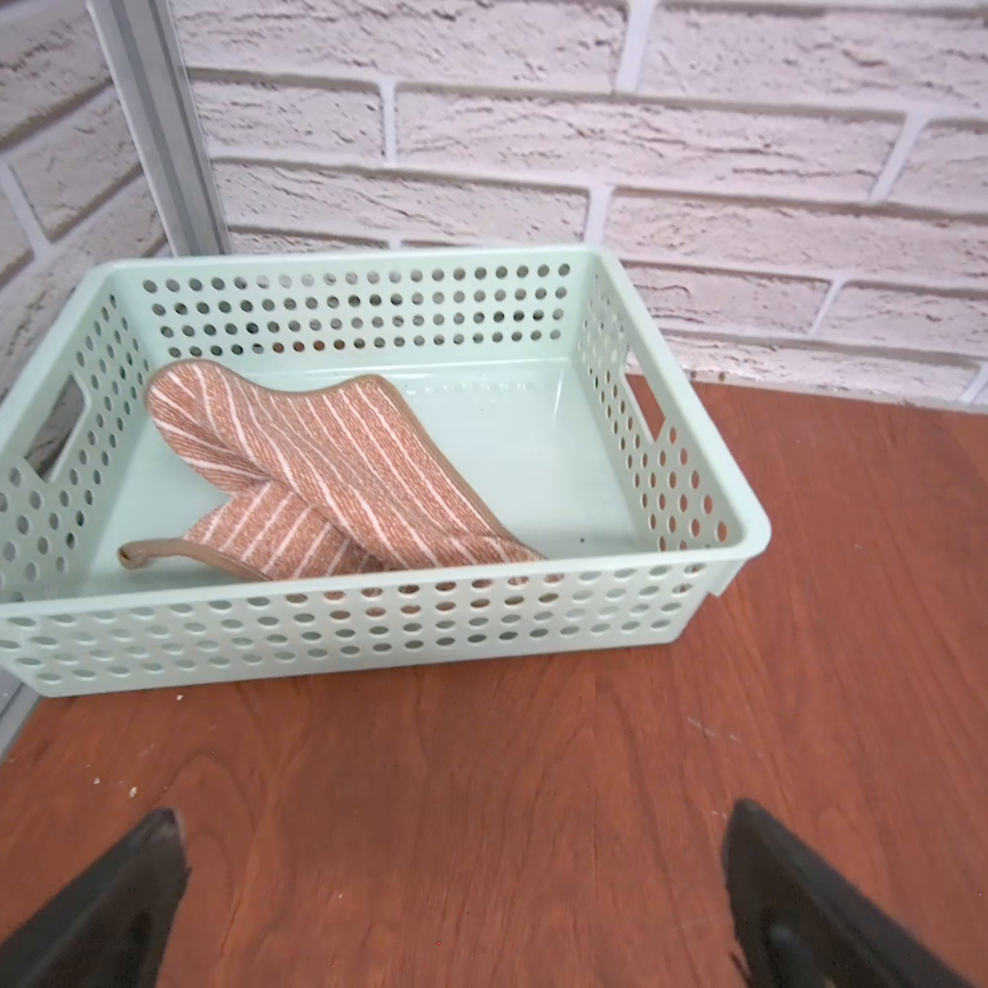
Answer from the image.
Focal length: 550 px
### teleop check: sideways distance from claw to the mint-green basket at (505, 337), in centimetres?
3.4 right

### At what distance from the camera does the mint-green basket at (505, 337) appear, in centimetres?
40.6

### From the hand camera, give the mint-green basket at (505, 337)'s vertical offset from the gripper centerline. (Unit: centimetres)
0.5 up

